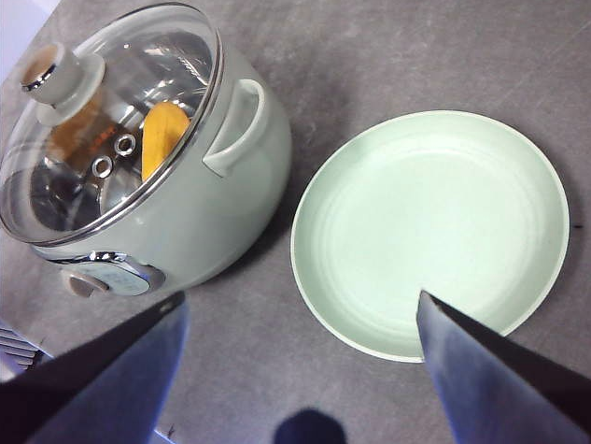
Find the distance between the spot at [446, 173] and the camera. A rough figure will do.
34 centimeters
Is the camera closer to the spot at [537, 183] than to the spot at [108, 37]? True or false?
true
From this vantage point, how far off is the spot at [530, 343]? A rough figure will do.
27 centimeters
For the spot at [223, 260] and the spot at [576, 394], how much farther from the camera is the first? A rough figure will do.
30 centimeters
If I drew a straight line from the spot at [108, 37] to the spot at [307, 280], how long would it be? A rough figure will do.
30 centimeters
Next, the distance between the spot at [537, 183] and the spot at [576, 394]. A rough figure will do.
27 centimeters
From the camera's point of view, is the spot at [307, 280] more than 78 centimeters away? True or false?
false
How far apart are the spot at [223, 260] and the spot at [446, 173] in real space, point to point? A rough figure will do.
20 centimeters
